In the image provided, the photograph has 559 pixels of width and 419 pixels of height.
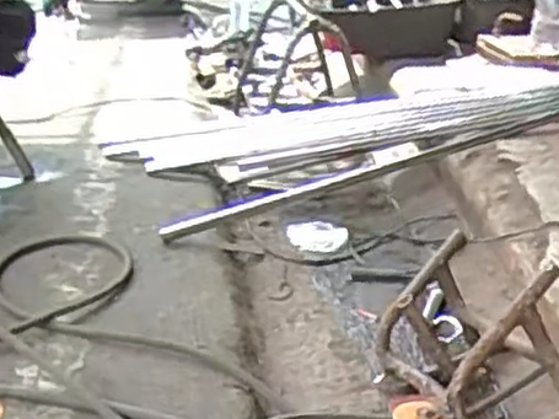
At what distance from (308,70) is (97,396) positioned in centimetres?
154.0

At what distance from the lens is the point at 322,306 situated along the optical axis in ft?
4.505

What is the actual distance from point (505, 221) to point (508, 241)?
45 mm

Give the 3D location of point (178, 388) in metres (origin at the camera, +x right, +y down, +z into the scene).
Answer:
(-0.129, 0.230, 1.063)

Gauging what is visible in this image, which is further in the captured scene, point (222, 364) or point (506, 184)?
point (506, 184)

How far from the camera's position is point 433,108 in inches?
73.08

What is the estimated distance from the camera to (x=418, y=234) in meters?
1.613

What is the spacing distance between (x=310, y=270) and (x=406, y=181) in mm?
361

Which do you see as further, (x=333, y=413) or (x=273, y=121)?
(x=273, y=121)

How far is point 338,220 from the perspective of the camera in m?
1.693

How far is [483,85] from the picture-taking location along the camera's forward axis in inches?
76.96

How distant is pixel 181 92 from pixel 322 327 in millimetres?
1183

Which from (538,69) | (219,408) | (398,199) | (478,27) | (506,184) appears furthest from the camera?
(478,27)

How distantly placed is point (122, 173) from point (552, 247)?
875 millimetres

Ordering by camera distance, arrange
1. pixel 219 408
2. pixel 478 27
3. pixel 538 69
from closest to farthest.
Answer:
pixel 219 408 < pixel 538 69 < pixel 478 27

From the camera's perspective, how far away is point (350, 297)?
140.2 centimetres

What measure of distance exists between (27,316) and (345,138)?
33.13 inches

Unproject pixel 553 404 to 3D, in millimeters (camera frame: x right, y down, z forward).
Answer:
(366, 260, 1103)

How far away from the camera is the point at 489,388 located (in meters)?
1.152

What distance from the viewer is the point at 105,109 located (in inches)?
82.04

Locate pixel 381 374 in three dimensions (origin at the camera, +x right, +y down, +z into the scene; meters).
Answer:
(0.141, 0.227, 1.143)

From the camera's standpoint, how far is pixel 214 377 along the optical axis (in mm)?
1095

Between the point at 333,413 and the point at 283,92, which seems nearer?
the point at 333,413
